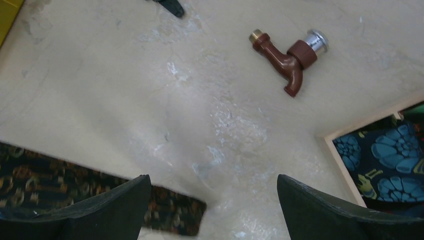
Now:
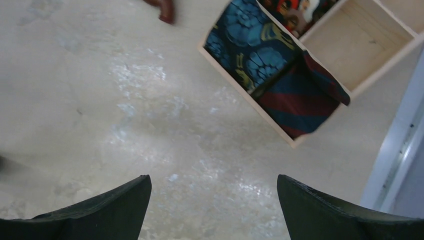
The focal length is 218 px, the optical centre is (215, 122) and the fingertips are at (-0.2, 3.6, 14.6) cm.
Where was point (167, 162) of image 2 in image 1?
[238, 219]
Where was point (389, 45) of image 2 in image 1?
out of view
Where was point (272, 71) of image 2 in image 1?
[410, 200]
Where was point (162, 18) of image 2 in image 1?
[286, 89]
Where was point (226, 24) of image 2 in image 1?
[377, 141]
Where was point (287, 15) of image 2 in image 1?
out of view
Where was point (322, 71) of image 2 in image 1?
out of view
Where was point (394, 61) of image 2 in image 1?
out of view
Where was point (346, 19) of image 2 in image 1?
out of view
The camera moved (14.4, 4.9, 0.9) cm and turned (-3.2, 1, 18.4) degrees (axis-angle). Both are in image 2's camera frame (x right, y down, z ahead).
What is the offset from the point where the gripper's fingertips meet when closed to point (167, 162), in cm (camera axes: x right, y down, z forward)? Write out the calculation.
In image 1: (238, 219)
Lens distortion: small
With the camera's turn undone = (238, 219) rotated by (3.2, -1, -18.4) degrees = (261, 193)
Disparity in x = 261 − 167 = 94 px
Pixels from centre = 261 − 215 = 46 px
Depth = (focal length × move right − pixels from centre × move ahead) / disparity = (218 × 14.4 − 46 × 0.9) / 94 = (3139.2 − 41.4) / 94 = 3097.8 / 94 = 33.0 cm
Right of the camera = (x − centre x) × depth / focal length = (167 − 215) × 33.0 / 218 = -7.3 cm
Down from the camera = (y − centre y) × depth / focal length = (162 − 122) × 33.0 / 218 = 6.1 cm
Offset = (right, down, depth) − fingertips = (-7.3, 6.1, 33.0) − (-0.2, 3.6, 14.6) = (-7.1, 2.5, 18.4) cm
Between the fingers? no
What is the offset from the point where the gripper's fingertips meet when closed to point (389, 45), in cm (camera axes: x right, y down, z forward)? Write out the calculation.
In image 1: out of view, so can't triangulate
Depth by eye ≈ 23.7 cm
Right of the camera ≈ 19.2 cm
Down from the camera ≈ -8.6 cm
Offset = (right, down, depth) − fingertips = (19.2, -8.6, 23.7) − (-0.2, 3.6, 14.6) = (19.4, -12.2, 9.1) cm
Between the fingers? no
